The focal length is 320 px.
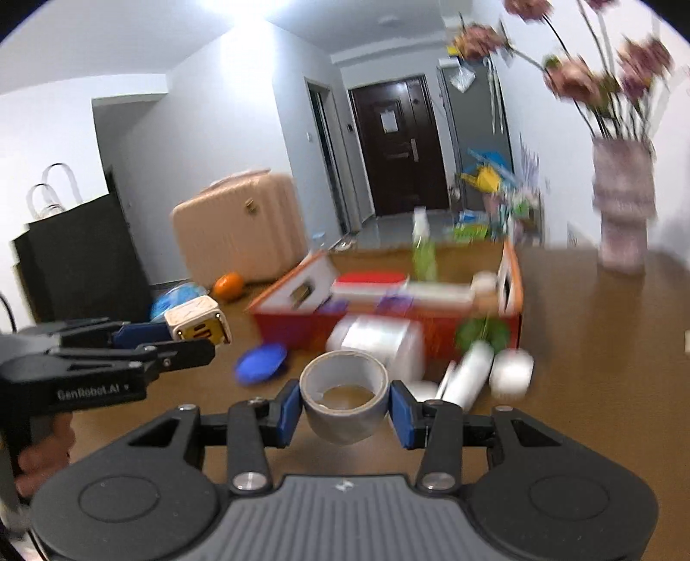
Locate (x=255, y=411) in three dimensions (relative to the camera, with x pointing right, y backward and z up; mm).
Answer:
(-29, -94, -31)

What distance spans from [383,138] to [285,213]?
4.355 meters

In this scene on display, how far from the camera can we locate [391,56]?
3.523m

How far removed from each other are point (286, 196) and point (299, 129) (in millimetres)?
2697

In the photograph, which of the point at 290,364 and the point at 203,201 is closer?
the point at 290,364

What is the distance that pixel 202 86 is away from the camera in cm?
245.2

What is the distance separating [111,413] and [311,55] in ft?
13.857

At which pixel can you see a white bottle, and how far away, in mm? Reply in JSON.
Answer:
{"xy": [468, 373], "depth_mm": 271}

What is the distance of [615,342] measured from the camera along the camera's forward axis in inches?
10.80

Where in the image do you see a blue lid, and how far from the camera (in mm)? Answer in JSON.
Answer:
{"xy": [261, 363], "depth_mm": 387}

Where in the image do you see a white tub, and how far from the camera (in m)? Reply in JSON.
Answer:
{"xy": [380, 345], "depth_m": 0.283}

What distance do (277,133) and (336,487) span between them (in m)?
3.038

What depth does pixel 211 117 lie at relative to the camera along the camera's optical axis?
2601 millimetres

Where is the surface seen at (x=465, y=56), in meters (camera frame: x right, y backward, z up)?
(0.167, -0.319, 0.356)

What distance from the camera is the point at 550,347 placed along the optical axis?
0.308 metres

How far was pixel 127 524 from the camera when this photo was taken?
0.117 feet

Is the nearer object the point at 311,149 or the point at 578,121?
the point at 578,121

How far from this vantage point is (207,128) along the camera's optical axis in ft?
8.771

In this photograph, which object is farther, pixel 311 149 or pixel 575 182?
pixel 311 149

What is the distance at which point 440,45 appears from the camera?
3.200 m

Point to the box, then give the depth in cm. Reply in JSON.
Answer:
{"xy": [298, 335], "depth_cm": 38.6}
